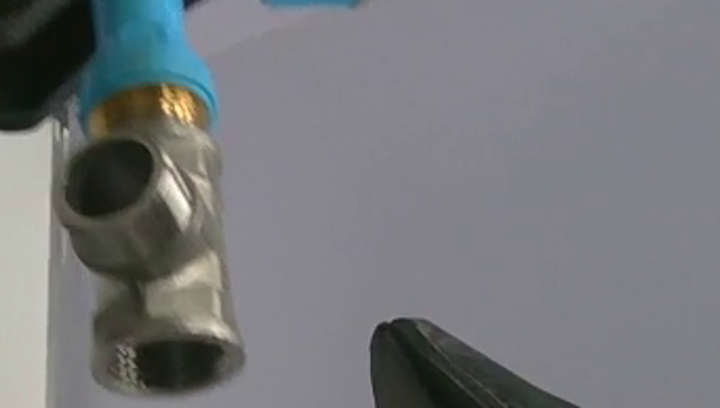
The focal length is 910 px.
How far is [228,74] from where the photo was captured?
1.013m

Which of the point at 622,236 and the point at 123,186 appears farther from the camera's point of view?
the point at 622,236

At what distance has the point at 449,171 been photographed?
2.778ft

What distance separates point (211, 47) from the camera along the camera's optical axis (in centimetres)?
102.9

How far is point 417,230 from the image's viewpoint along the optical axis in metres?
0.832

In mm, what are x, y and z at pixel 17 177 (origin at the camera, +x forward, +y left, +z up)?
(898, 354, 28)

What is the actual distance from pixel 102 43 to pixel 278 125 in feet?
2.567

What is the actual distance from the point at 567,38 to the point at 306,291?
32.6 cm

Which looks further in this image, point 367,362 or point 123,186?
point 367,362

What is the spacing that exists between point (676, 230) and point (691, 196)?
3.0 centimetres

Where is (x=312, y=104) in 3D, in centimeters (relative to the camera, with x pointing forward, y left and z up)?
(94.7, 5.2, 10.2)

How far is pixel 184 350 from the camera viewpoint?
0.450 ft

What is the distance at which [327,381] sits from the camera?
797mm

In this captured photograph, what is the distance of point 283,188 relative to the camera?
2.990 ft

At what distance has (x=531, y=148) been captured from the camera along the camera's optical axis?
2.714ft

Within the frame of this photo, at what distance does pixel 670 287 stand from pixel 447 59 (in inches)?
11.99

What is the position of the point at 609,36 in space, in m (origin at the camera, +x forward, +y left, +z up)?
(0.850, -0.211, 0.145)

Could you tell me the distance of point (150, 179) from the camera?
0.138 m

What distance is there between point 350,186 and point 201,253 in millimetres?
740

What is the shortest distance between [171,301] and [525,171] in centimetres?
70.5
